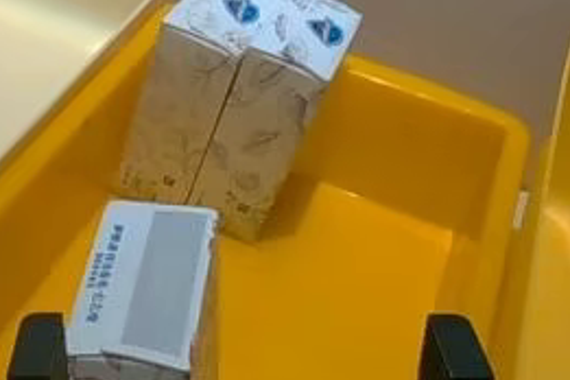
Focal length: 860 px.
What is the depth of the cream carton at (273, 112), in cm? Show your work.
Real size ≈ 3.3 cm
Edge pixels: (231, 92), (306, 128)
Apparent size = √((306 − 231)² + (128 − 92)²) = 83 px
Depth = focal length × real size / apparent size = 860 × 3.3 / 83 = 34.2 cm
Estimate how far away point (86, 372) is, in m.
0.223
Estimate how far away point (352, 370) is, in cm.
35.4
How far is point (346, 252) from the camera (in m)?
0.401
